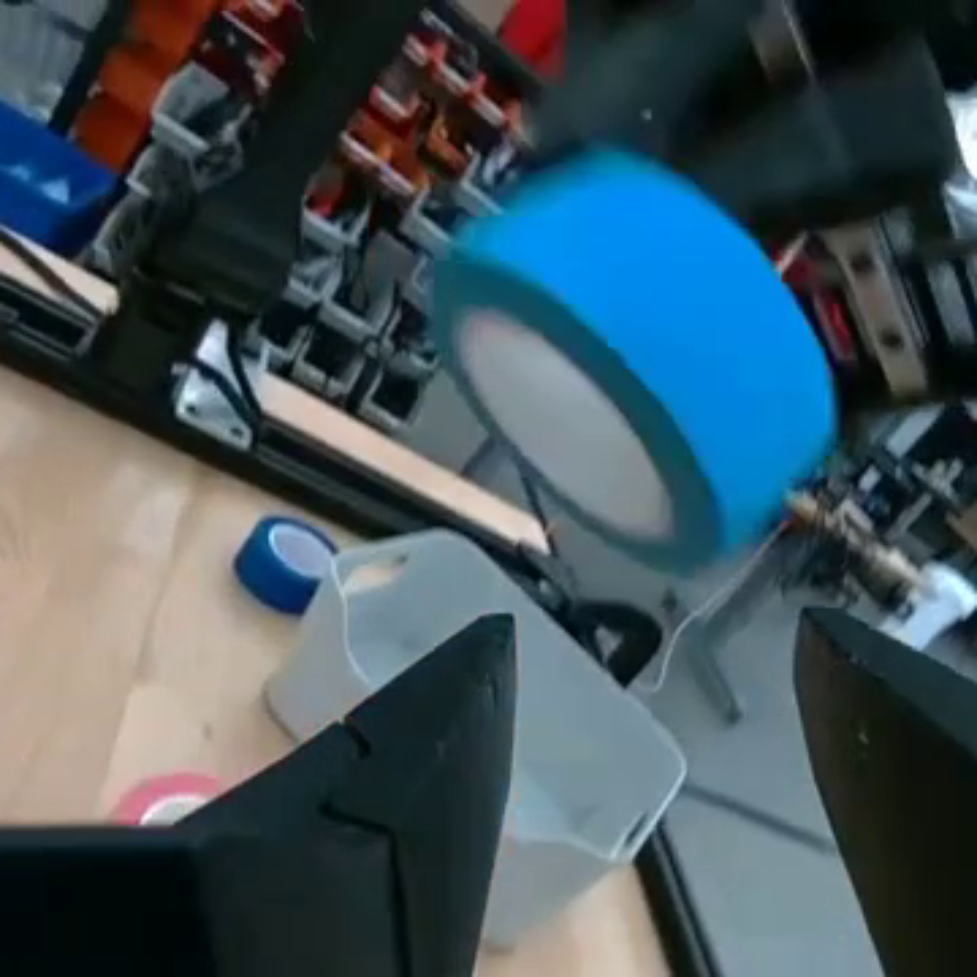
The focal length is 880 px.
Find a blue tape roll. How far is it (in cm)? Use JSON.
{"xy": [614, 310], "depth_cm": 10.6}
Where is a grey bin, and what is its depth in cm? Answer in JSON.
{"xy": [411, 584], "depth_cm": 51.0}
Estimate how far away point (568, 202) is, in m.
0.116
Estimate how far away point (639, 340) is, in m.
0.106
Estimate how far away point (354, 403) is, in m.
2.282
